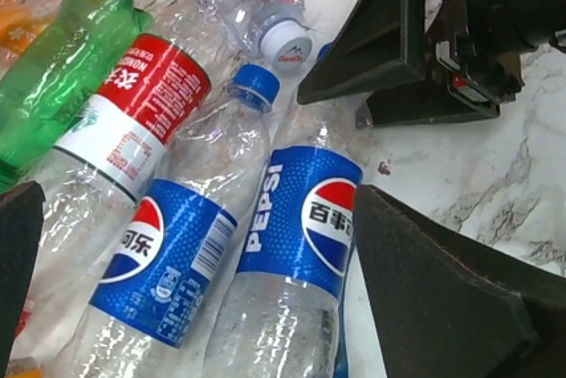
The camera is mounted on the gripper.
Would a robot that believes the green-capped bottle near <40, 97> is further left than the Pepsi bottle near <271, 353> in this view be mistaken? no
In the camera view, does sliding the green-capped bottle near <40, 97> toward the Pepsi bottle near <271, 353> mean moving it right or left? right
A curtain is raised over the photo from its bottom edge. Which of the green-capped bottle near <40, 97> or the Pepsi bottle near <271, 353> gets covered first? the Pepsi bottle
